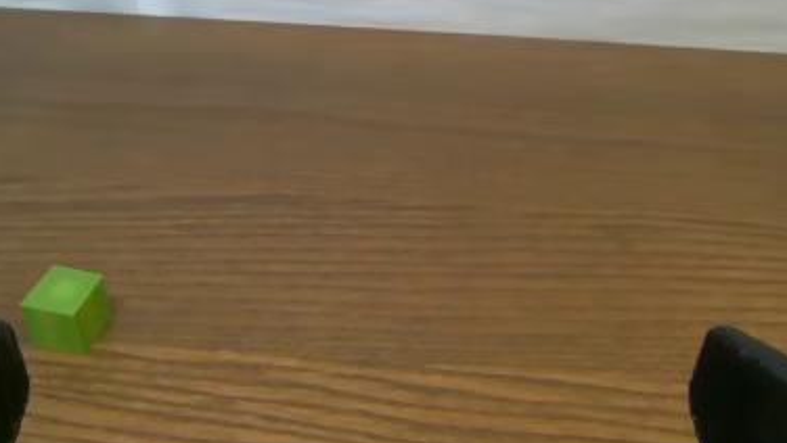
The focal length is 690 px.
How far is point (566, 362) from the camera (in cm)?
31.7
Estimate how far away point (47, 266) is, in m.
0.35
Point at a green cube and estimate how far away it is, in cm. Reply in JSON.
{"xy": [68, 308], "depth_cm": 29.7}
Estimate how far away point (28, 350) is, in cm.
30.8
